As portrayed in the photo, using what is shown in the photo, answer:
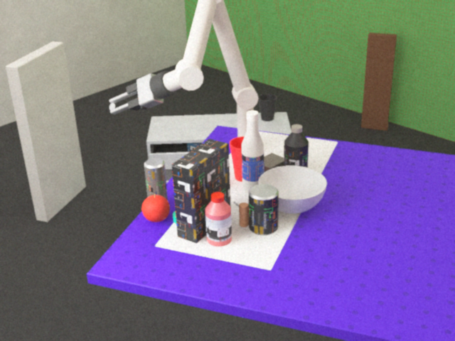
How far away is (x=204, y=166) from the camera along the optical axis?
1.520 m

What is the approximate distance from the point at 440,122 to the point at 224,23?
101.50 inches

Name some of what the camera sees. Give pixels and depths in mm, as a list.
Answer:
- can (263, 209): 1557 mm

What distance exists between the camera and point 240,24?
4866 mm

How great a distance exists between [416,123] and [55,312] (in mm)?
2549

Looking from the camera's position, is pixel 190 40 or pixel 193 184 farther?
pixel 190 40

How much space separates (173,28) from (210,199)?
385.1 cm

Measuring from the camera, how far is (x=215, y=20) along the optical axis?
1768mm

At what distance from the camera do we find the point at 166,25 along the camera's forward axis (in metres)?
5.147

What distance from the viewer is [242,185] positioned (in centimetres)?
182.2

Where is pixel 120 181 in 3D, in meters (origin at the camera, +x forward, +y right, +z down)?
(3.648, -0.605, 0.062)

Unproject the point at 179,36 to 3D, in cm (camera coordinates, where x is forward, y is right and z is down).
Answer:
(528.9, -39.3, -109.8)

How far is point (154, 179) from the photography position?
166.6cm

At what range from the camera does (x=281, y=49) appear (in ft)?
15.319

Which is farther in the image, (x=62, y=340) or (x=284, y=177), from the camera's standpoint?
(x=62, y=340)

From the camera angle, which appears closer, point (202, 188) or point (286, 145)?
point (202, 188)

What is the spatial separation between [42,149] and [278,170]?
1.755 meters

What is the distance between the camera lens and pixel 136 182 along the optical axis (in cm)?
362.8
